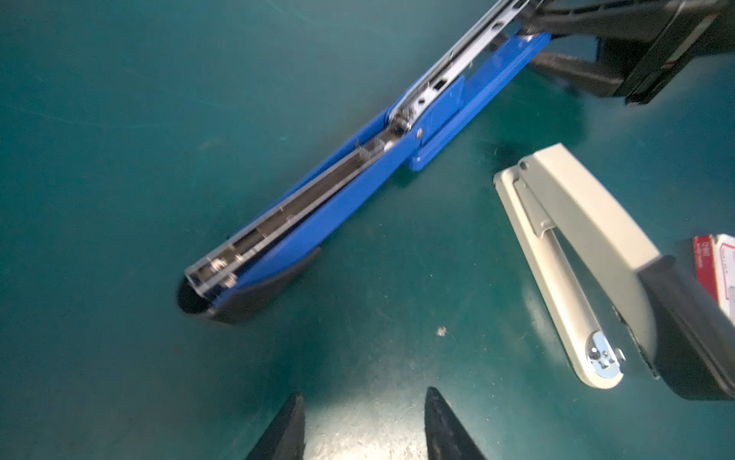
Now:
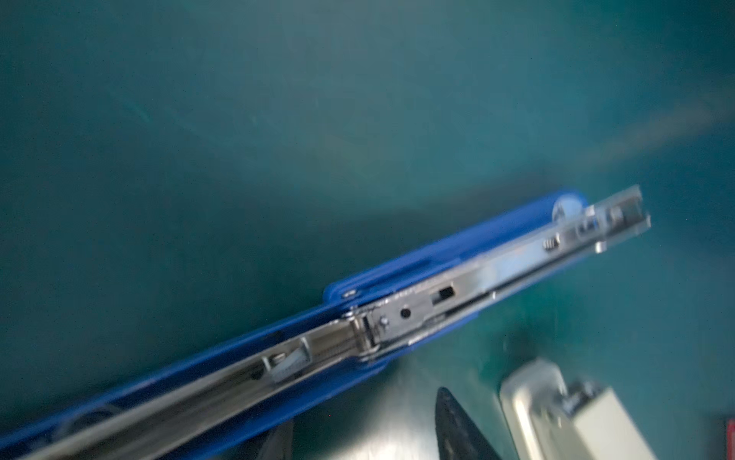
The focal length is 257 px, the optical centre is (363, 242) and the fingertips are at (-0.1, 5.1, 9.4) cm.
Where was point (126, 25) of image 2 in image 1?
out of view
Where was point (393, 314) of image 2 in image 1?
[415, 105]
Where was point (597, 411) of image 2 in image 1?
[550, 150]
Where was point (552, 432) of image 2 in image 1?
[525, 180]
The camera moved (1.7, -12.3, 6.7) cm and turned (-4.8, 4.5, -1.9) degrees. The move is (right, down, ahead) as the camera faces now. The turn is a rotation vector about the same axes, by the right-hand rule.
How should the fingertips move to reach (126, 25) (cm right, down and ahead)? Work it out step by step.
Match in image 1: out of view, so can't triangulate
Depth ≈ 9.3 cm
Right of the camera ≈ -8.6 cm
Down from the camera ≈ -7.4 cm
Offset = (right, down, depth) - fingertips = (-8.6, -7.4, 9.3) - (-0.1, 5.1, 9.4) = (-8.5, -12.5, -0.1) cm
Is that point where the fingertips would close? no
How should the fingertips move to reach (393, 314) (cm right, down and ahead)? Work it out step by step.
Match in image 1: (415, 105)
Lens distortion: small, but non-square pixels can throw off triangulation
Depth ≈ 9.0 cm
Right of the camera ≈ 1.1 cm
Down from the camera ≈ 2.3 cm
Offset = (right, down, depth) - fingertips = (1.1, 2.3, 9.0) - (-0.1, 5.1, 9.4) = (1.2, -2.8, -0.4) cm
Is that point where the fingertips would close? no
